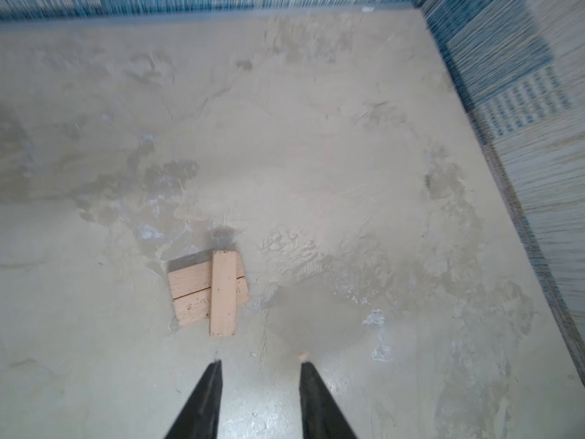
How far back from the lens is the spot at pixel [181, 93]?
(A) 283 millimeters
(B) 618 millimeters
(A) 283 millimeters
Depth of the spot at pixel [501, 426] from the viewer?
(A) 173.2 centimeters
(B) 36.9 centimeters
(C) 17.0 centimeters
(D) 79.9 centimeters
(B) 36.9 centimeters
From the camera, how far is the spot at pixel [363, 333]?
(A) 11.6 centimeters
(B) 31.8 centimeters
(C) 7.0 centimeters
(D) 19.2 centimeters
(B) 31.8 centimeters
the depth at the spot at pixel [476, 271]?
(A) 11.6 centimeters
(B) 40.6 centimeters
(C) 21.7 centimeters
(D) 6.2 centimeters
(B) 40.6 centimeters
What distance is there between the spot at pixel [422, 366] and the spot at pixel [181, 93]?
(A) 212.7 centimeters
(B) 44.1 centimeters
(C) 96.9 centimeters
(B) 44.1 centimeters
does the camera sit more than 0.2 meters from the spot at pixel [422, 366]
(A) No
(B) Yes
(B) Yes
